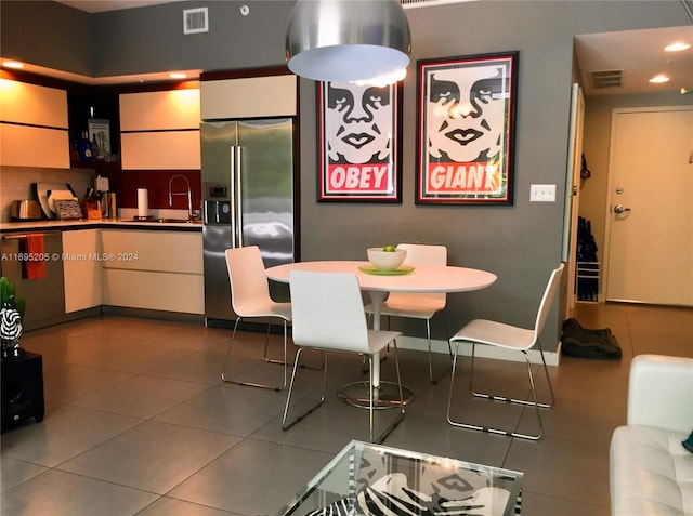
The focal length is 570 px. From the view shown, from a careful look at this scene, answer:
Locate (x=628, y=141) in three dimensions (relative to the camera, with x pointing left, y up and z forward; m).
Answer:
(-3.00, 1.24, 6.11)

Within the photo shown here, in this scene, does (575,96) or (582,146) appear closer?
(575,96)

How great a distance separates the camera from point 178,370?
12.7ft

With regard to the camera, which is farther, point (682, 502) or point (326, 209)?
point (326, 209)

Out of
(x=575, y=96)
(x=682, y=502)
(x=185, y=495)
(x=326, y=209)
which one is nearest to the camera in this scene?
(x=682, y=502)

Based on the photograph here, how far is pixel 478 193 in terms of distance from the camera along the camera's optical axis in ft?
13.4

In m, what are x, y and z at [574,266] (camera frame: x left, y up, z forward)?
(-2.38, -0.09, 6.00)

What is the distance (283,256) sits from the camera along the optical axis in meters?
4.75

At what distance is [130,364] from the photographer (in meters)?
4.00

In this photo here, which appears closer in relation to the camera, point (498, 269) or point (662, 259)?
point (498, 269)

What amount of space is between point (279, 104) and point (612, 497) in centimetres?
377

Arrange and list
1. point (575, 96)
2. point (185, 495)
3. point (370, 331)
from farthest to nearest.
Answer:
point (575, 96) > point (370, 331) > point (185, 495)

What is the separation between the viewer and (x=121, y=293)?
5.43 m

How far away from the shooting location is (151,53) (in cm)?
510

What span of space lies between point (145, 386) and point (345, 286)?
166 centimetres

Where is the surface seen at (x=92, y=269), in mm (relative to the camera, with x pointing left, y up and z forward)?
(2370, -111, 5367)

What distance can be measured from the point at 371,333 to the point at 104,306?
3546mm

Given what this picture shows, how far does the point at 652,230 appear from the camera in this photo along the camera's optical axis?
20.0 ft

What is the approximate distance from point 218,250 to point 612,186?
423 centimetres

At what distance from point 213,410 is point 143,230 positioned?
8.57 feet

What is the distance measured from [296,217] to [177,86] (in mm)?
1911

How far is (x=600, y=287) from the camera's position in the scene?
6336mm

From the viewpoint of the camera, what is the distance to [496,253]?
4109 millimetres
